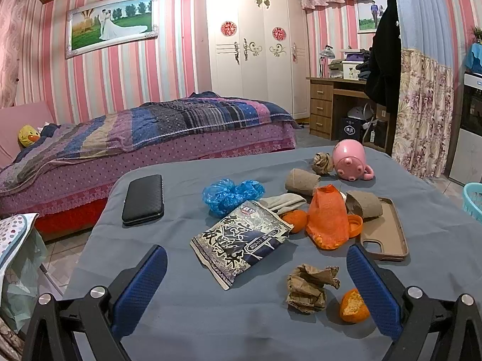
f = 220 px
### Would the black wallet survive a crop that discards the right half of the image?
yes

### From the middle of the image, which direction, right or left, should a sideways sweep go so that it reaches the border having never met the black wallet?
right

